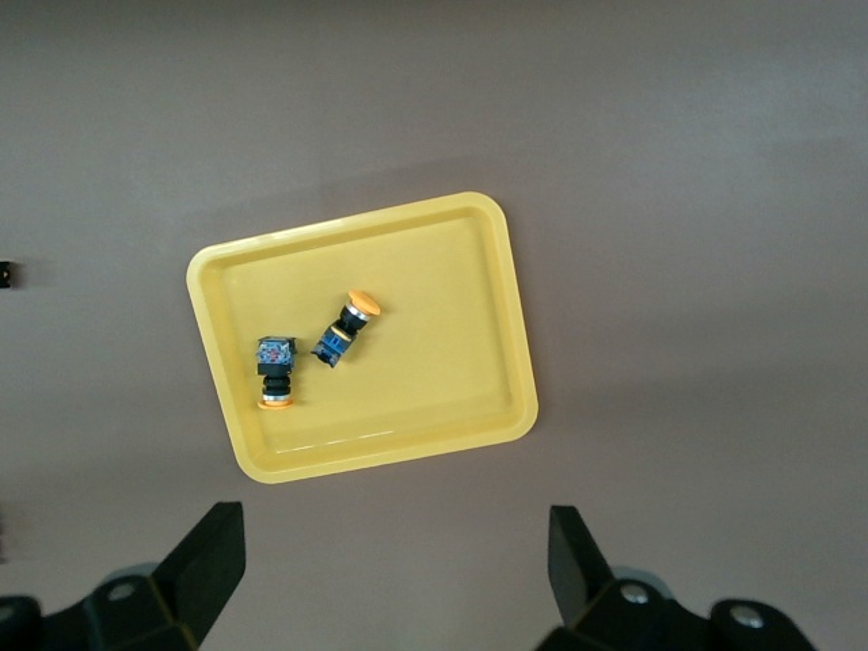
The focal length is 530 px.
the yellow tray @ (436,379) forward separation from the jaw tips along the tool axis - 16.3 in
lateral correction for the yellow tray @ (436,379) - Right
